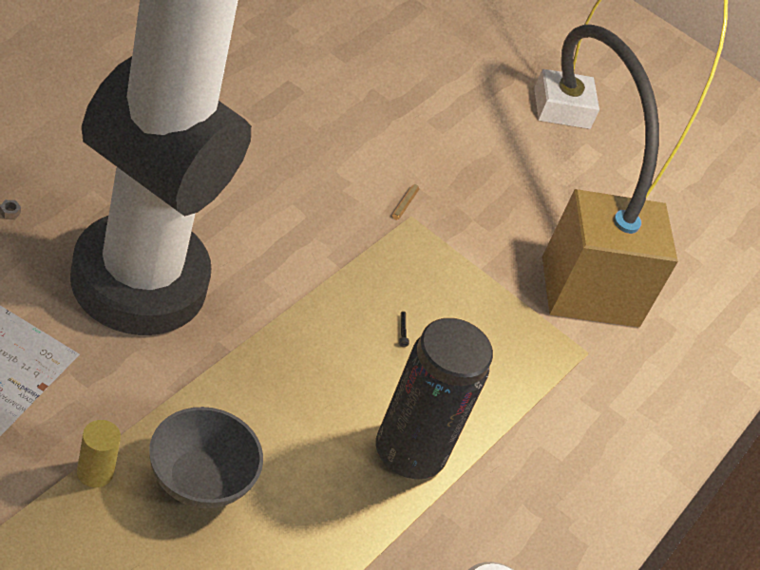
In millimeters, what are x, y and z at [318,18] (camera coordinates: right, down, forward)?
(-66, -286, 1639)

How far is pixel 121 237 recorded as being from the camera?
1.257m

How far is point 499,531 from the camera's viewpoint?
1263mm

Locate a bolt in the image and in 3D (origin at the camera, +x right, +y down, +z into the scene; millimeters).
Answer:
(404,338), at (22, 48, 1359)

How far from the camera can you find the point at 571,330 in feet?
4.694

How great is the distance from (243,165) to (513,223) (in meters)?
0.270

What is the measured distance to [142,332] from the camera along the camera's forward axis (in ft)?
4.263

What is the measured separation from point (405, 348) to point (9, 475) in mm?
369

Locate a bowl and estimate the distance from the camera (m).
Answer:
(205, 457), 1.234 m

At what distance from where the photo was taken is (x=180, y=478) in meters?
1.215

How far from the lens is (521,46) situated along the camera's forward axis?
1.692 m

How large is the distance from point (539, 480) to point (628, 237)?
0.241 metres

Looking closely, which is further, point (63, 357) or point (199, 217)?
point (199, 217)

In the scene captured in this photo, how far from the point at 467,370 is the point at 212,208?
362 mm

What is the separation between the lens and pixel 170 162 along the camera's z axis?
1.157m

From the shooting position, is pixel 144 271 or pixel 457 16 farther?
pixel 457 16

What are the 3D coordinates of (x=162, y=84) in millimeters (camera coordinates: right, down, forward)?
(-159, -147, 1121)

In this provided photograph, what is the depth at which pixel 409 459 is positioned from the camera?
4.092ft

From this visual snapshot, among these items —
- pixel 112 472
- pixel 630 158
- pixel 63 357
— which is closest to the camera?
pixel 112 472
